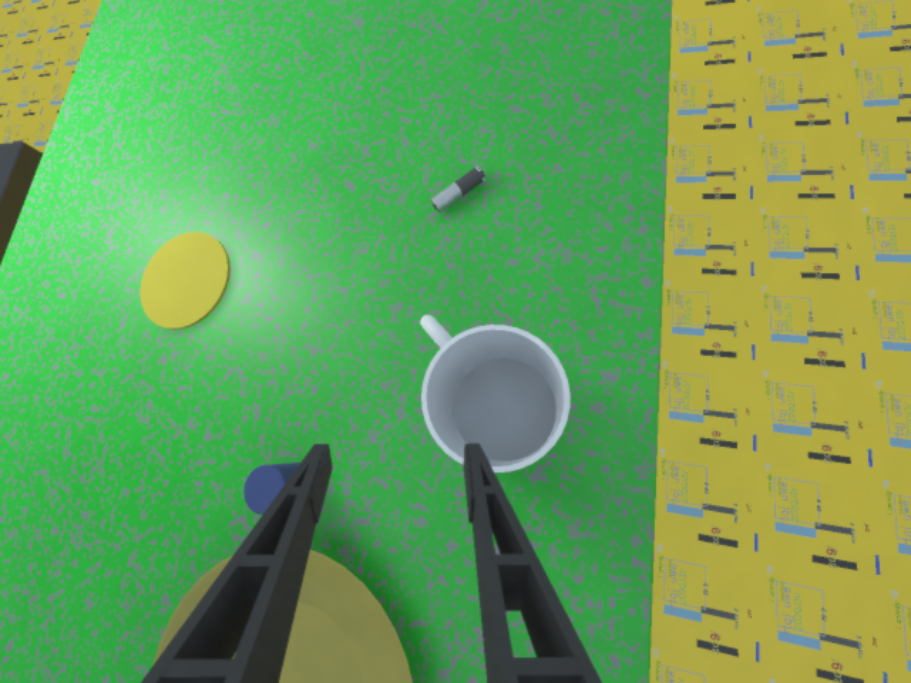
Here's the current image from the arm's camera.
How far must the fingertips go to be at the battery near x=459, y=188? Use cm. ~28.4 cm
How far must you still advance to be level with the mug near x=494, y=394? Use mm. ~160 mm
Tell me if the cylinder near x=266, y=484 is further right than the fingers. No
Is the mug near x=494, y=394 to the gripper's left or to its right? Right
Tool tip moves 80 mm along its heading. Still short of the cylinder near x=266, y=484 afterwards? Yes
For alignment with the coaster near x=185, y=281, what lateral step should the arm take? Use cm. Left: 23.4 cm
